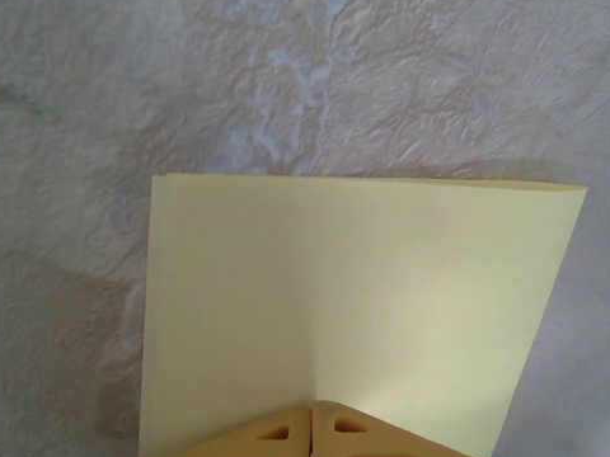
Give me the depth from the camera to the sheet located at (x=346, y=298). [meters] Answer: About 0.088 meters.
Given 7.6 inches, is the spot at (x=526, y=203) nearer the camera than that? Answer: Yes.
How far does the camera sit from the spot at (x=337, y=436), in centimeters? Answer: About 7.5 centimeters.
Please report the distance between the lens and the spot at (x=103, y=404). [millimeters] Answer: About 68 millimeters.
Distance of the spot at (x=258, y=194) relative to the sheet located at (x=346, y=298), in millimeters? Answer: About 28 millimeters.
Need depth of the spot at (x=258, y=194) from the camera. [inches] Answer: About 2.8 inches.
